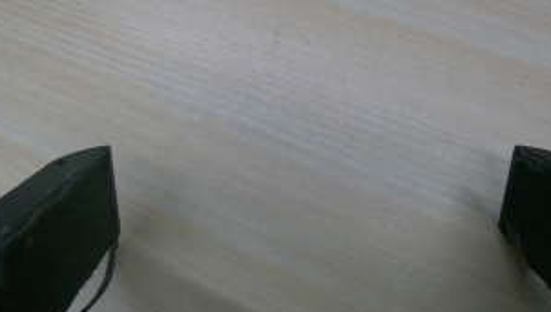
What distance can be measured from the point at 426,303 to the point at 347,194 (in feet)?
0.099

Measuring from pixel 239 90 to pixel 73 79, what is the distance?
50 millimetres

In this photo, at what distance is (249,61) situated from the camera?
116mm

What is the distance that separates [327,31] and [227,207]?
2.39 inches

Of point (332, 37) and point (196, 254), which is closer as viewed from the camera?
point (196, 254)

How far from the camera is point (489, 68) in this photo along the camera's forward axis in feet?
0.371

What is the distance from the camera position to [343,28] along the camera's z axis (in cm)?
11.9

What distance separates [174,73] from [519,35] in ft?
0.340

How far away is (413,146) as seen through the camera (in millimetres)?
105

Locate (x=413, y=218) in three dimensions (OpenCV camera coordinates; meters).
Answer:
(0.034, 0.015, 0.099)

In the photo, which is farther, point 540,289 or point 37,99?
point 37,99

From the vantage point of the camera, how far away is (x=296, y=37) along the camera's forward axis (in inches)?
4.68

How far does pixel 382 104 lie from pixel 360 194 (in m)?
0.027

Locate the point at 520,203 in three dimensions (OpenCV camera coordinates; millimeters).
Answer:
(50, 10, 81)

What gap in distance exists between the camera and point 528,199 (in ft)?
0.258

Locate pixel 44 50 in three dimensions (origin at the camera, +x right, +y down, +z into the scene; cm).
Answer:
(-7.2, -3.3, 12.0)

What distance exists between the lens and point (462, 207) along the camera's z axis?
9.9 cm

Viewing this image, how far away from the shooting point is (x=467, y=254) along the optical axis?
9.5cm

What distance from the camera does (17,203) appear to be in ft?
0.201

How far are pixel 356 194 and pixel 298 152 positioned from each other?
1.9cm
